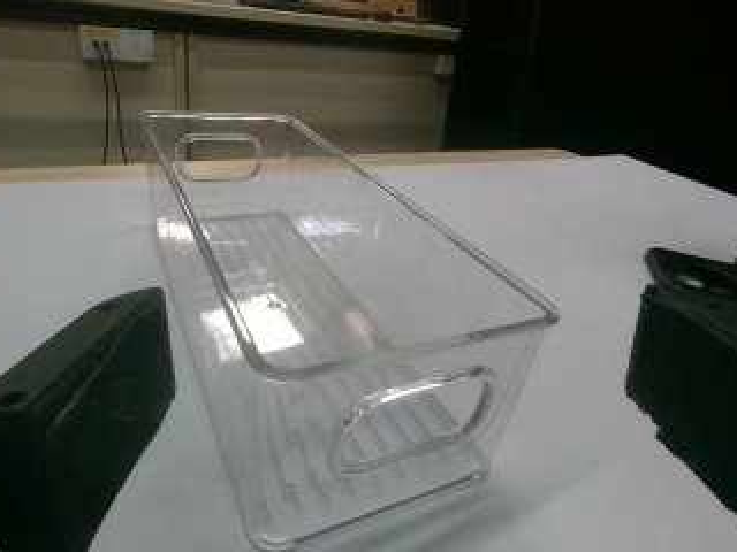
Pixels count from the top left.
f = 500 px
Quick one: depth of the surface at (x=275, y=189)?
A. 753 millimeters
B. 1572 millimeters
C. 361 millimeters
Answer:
C
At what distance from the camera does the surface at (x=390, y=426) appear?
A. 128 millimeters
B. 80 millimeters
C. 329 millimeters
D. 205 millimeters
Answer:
D
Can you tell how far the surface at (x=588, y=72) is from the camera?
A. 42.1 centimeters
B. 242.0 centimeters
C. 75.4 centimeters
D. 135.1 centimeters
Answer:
D
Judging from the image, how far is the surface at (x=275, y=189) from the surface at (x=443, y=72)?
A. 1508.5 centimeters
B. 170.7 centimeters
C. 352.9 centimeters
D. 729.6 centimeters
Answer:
B
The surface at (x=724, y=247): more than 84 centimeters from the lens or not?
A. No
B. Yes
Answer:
A
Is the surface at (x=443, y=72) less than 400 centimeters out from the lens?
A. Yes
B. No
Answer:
A
